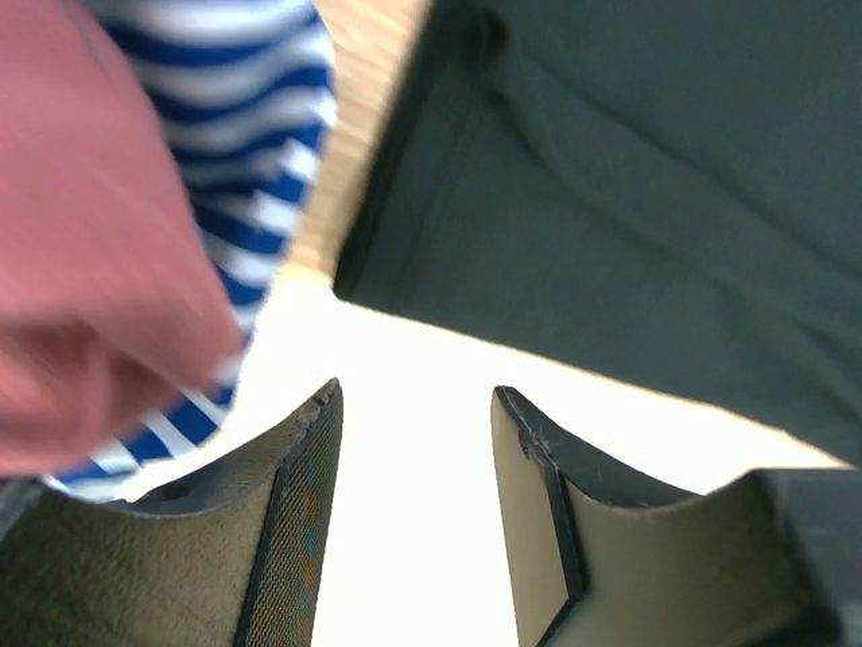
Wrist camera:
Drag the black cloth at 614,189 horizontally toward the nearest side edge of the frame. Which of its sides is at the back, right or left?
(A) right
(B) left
(B)
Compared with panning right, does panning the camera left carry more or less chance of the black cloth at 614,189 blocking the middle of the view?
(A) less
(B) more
(A)
